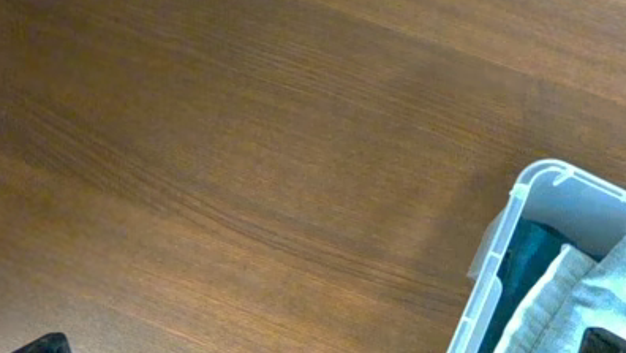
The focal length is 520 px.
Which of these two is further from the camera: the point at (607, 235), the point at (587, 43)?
The point at (587, 43), it's more distant.
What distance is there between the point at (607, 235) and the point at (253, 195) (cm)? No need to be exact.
Straight line: 33 cm.
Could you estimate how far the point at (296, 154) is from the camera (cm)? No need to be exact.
Approximately 53 cm.
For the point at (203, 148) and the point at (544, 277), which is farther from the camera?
I think the point at (203, 148).
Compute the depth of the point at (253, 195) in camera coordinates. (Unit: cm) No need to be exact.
Depth: 52 cm.
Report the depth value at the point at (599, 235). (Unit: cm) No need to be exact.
Its depth is about 43 cm.
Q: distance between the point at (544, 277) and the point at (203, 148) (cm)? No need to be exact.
35 cm
